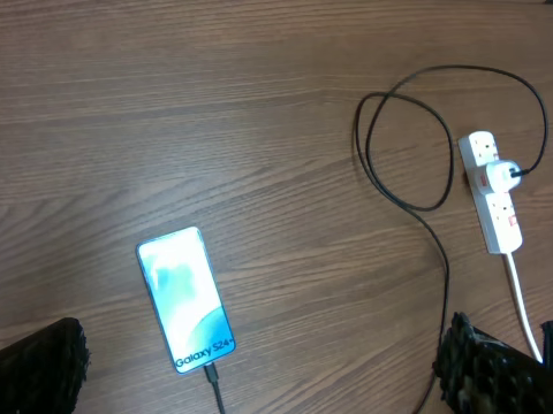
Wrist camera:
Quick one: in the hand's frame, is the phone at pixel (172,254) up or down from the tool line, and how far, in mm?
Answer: Go 171 millimeters down.
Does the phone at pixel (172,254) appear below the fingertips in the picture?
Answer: No.
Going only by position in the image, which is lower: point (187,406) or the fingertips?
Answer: Point (187,406) is lower in the image.
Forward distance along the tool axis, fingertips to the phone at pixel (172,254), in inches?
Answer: 11.8 inches in the pointing direction.
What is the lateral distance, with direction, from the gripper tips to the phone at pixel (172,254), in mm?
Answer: Roughly 115 millimeters left.
